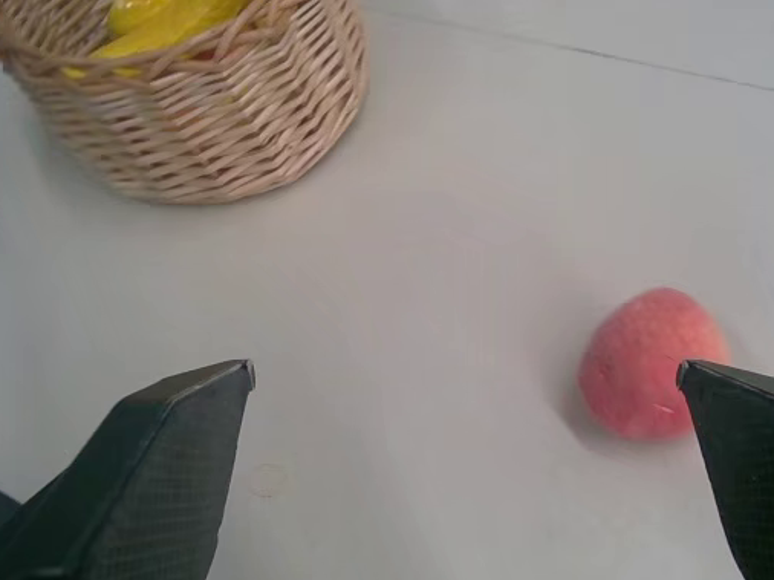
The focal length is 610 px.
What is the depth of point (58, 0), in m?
0.382
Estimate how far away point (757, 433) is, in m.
0.079
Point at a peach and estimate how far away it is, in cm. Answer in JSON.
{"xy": [663, 328], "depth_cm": 22.4}
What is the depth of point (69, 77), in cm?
28.9
